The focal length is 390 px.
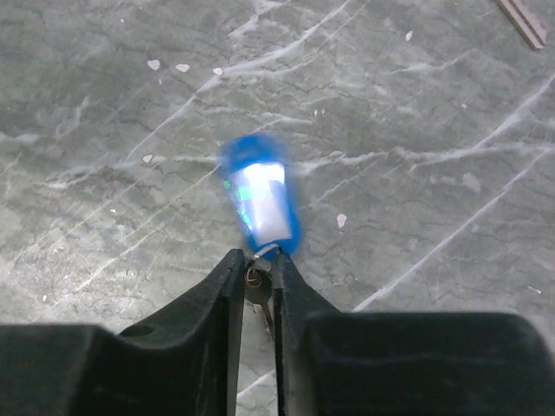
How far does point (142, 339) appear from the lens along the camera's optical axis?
0.234 ft

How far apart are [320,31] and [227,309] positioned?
10.7 centimetres

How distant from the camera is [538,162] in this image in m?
0.155

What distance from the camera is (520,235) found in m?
0.158

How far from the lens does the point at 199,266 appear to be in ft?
0.502

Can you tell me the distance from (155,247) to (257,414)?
8.1 centimetres

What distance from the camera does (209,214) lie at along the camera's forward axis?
0.496ft

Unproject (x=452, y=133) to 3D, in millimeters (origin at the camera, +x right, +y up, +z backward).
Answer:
(69, 30, -153)

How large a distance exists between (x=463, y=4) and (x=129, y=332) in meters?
0.162

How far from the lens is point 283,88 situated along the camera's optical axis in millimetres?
148

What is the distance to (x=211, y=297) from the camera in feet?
0.338

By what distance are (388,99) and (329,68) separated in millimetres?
26

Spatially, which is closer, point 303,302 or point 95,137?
point 303,302

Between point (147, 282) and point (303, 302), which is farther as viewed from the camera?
point (147, 282)

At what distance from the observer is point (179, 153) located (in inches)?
5.86

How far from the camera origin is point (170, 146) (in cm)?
14.8

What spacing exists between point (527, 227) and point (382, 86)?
8.3cm

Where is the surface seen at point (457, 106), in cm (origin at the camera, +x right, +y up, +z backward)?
(7.0, 4.0, -15.2)

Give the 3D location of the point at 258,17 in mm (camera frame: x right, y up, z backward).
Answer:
(-7, 72, -146)

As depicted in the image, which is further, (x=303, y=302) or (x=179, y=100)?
(x=179, y=100)

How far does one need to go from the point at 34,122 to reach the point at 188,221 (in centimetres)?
6.9
